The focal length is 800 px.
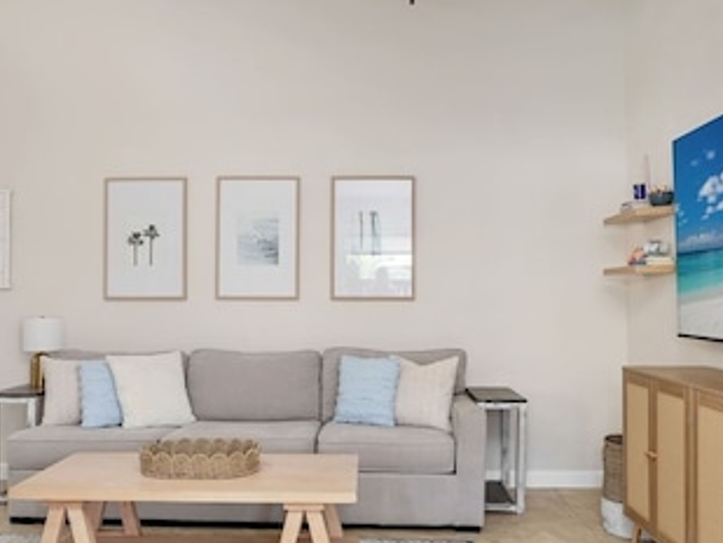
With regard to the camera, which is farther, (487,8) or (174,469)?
(487,8)

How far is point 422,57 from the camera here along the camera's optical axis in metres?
4.98

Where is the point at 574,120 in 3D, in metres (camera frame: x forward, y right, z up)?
(4.97, 1.30, 0.93)

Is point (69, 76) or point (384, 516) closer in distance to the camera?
point (384, 516)

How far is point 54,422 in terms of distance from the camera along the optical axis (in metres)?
4.28

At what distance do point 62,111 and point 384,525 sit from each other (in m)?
3.21

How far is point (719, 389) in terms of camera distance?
2908mm

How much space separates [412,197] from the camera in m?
4.95

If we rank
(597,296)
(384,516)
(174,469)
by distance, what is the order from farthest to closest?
(597,296)
(384,516)
(174,469)

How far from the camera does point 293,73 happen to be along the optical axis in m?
4.98

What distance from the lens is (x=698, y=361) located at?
3.95 metres

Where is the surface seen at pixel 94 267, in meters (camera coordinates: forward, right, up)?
(4.96, -1.69, 0.02)

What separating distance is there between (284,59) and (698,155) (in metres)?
2.52

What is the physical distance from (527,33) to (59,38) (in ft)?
9.64

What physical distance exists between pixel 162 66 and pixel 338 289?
5.87 feet

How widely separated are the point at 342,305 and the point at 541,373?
1286mm

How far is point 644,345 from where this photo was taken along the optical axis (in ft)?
15.3

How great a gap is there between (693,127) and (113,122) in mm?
3364

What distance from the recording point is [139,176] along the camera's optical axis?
497cm

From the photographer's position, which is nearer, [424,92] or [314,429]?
[314,429]

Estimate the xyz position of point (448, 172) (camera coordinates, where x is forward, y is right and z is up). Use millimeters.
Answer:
(4968, 530, 614)

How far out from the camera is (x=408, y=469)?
3993 millimetres

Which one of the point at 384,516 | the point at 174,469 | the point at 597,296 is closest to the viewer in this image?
the point at 174,469
